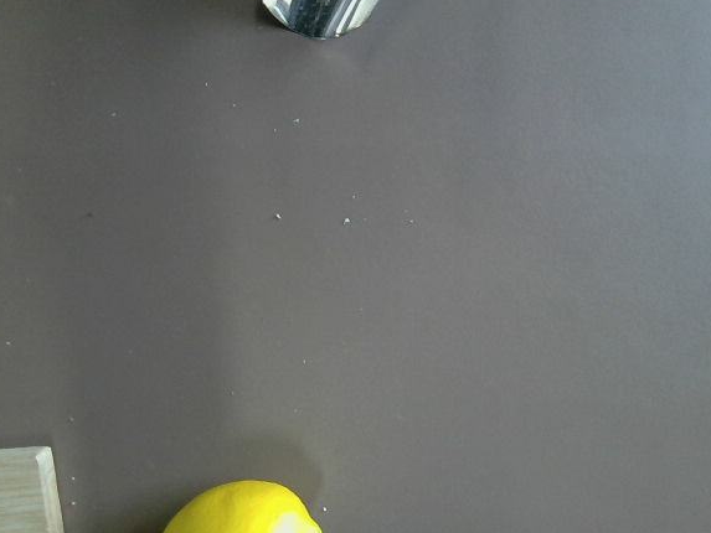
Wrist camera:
Operator: please estimate depth for pixel (118, 443)
Answer in cm.
Robot: 34.6
Operator: Depth to pixel (410, 396), please. Answer in cm.
Robot: 35.0
Operator: distance camera pixel (65, 158)
Answer in cm.
Robot: 32.8
Operator: How distant is pixel (416, 207) from pixel (160, 357)? Answer in cm.
Robot: 17.6
Operator: Work out how far pixel (586, 288) is from the camera's viewpoint. Answer in cm.
Robot: 34.8
